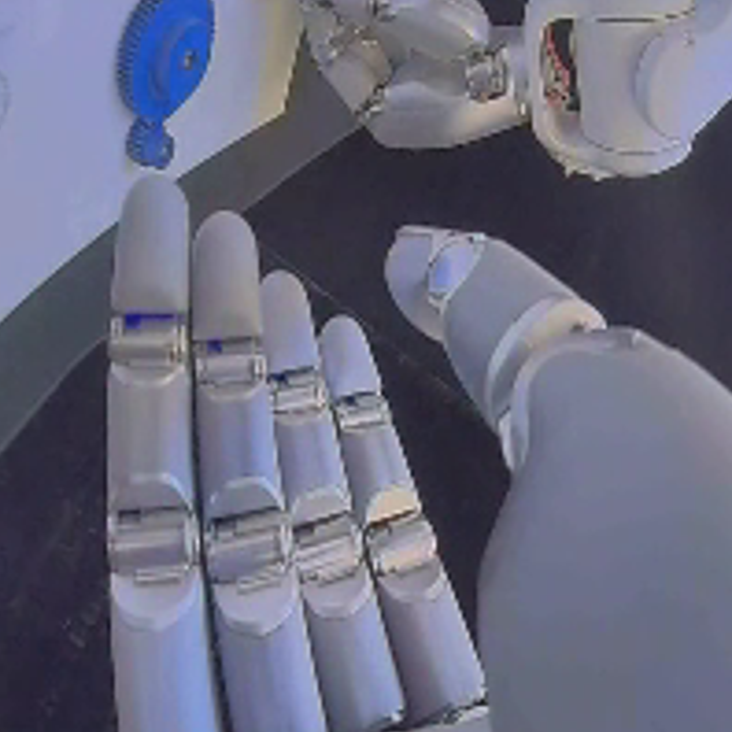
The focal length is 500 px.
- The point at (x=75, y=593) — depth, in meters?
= 0.656
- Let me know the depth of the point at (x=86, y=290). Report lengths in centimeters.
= 28.8
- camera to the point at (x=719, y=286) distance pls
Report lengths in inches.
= 32.7
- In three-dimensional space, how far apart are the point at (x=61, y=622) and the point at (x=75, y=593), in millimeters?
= 44
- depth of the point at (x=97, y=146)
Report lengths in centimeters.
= 24.1
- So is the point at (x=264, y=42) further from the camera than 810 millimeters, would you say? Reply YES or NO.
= NO
